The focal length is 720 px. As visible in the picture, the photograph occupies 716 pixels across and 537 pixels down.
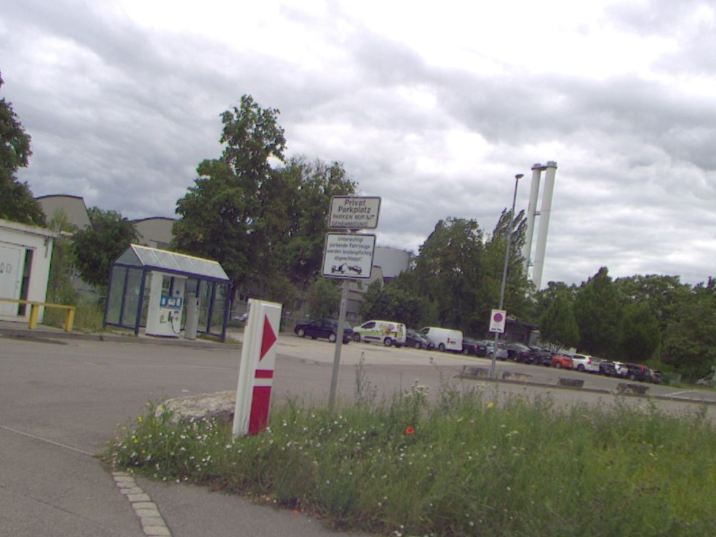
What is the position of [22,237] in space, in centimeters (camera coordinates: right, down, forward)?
(-1100, -96, 2356)

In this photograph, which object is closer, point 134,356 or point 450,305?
point 134,356

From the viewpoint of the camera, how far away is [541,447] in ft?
18.7

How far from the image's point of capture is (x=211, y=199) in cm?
4495

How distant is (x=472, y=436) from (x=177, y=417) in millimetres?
2776

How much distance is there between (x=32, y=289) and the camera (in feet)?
78.7

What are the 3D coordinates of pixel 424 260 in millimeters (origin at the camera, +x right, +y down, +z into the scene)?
(6847, -752, 74320)

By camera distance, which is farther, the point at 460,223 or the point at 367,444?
the point at 460,223

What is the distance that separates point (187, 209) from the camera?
42.9 meters

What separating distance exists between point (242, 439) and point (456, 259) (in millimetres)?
66255

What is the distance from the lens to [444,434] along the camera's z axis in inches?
231

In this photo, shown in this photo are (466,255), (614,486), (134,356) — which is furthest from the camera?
(466,255)

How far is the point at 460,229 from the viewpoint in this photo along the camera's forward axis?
230 feet

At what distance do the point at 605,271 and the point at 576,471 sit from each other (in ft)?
261

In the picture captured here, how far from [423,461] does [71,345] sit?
679 inches

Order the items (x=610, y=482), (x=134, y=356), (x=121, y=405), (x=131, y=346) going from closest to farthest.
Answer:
1. (x=610, y=482)
2. (x=121, y=405)
3. (x=134, y=356)
4. (x=131, y=346)

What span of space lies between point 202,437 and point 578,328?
75.3 m

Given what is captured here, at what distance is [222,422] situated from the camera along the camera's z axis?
22.3 ft

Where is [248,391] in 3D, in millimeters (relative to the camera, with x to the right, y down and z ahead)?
(-1024, 1113, 6650)

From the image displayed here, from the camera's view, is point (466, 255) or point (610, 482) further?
point (466, 255)

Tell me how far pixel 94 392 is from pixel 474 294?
204 ft

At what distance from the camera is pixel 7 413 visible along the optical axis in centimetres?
812

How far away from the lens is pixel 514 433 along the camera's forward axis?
20.4 ft
